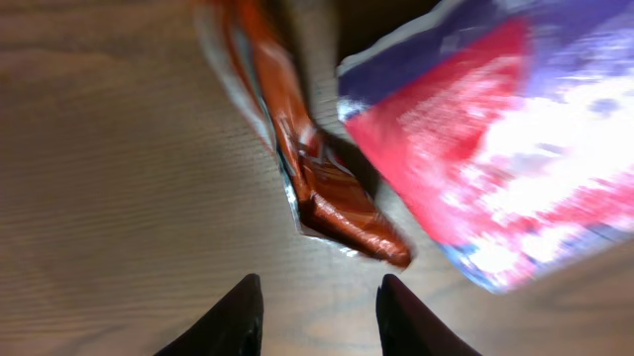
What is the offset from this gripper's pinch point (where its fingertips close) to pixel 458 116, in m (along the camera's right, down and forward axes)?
(0.049, -0.055, 0.015)

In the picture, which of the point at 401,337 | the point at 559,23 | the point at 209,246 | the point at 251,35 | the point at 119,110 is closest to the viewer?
the point at 401,337

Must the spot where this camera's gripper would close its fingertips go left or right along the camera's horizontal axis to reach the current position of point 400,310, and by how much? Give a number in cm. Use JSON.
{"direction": "right", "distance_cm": 1.8}

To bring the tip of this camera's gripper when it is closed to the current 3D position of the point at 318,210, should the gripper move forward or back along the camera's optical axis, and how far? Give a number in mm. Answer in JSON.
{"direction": "forward", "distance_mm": 56}

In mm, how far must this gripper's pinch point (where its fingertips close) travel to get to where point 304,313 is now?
167

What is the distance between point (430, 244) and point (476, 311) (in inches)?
3.24

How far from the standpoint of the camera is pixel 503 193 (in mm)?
122

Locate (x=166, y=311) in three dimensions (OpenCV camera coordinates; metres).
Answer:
(-0.118, 0.104, 0.247)

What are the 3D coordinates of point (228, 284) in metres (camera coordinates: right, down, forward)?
(-0.066, 0.076, 0.231)

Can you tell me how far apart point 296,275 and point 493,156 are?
0.155m

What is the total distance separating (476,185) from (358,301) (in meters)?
0.150

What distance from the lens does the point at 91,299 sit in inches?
9.50

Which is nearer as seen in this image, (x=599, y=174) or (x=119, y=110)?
(x=599, y=174)

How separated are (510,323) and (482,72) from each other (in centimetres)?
23.1

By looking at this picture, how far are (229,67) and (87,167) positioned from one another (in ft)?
0.349

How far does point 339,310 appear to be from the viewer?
243mm

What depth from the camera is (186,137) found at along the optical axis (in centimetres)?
17.5

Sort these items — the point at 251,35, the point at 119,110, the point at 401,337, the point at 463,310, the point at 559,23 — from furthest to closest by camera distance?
1. the point at 463,310
2. the point at 119,110
3. the point at 251,35
4. the point at 559,23
5. the point at 401,337

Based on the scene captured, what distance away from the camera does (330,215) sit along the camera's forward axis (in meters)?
0.152

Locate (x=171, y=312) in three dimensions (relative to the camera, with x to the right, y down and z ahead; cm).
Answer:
(-11.5, 10.5, 24.8)

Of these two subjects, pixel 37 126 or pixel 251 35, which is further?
pixel 37 126

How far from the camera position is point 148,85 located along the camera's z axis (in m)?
0.162

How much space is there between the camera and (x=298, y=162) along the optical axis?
5.88 inches

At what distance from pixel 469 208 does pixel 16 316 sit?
338mm

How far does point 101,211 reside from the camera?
200mm

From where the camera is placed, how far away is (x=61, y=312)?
24.9 cm
